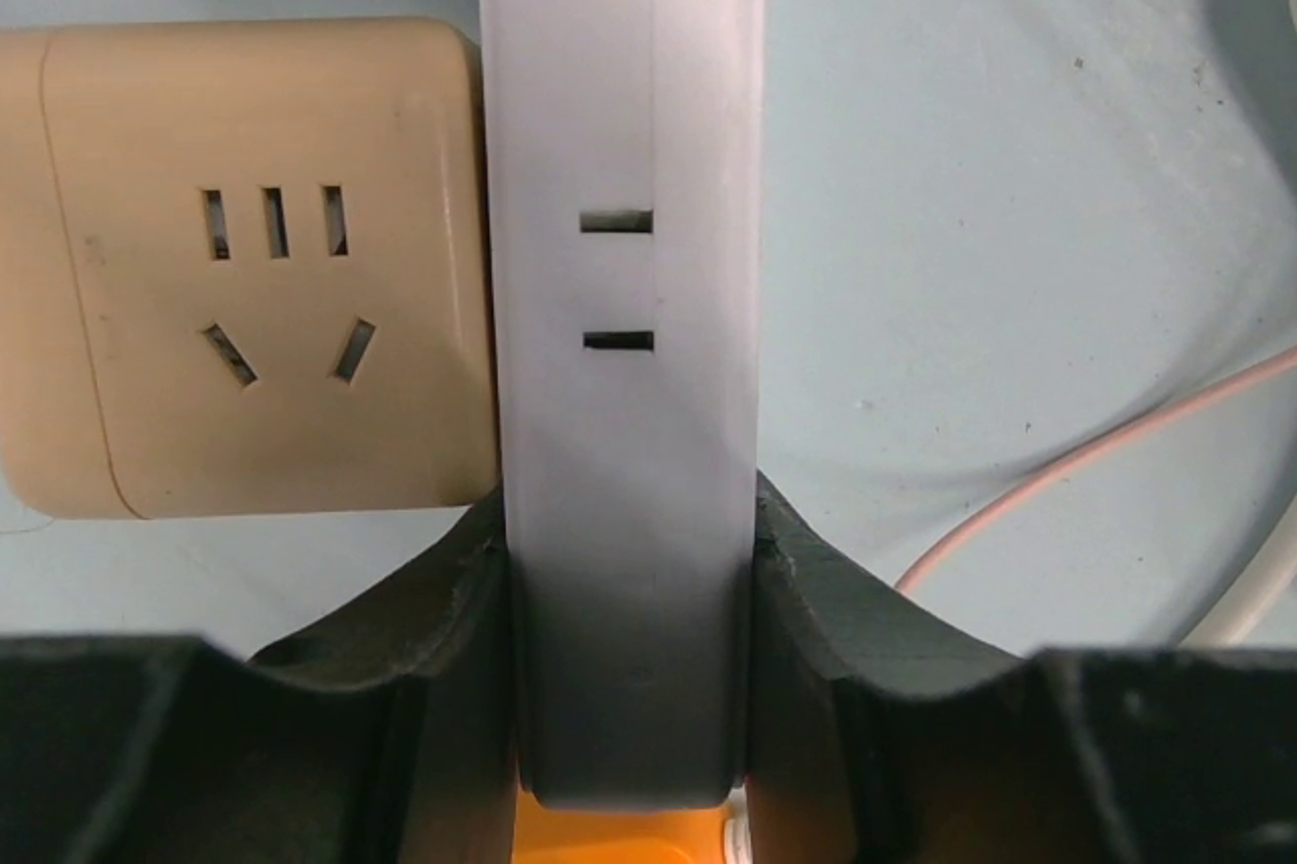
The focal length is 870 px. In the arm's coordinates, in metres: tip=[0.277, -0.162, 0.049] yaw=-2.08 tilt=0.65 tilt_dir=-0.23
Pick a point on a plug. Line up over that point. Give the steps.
Plug: pixel (211, 191)
Where the gripper would land: (640, 490)
Gap right in the picture ≈ -0.035 m
Gap up in the picture ≈ 0.052 m
Picture right, in the arm's axes = (cos(yaw), sin(yaw)) = (cos(-2.08), sin(-2.08)) = (-0.487, -0.873)
Picture up, in the arm's axes = (-sin(yaw), cos(yaw)) = (0.873, -0.487)
Move = gap right × picture right + gap up × picture up = -0.035 × (-0.487, -0.873) + 0.052 × (0.873, -0.487) = (0.062, 0.005) m
New position = tip + move = (0.277, -0.162) + (0.062, 0.005) = (0.339, -0.157) m
Distance to move = √(0.062² + 0.005²) = 0.062 m
Lined up to begin with (within 0.02 m)? 0.062 ≥ 0.02, so no
